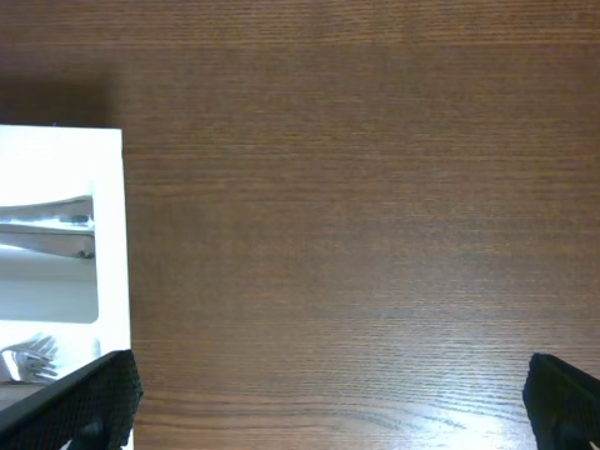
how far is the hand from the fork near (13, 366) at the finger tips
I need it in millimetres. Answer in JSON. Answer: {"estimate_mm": 305}
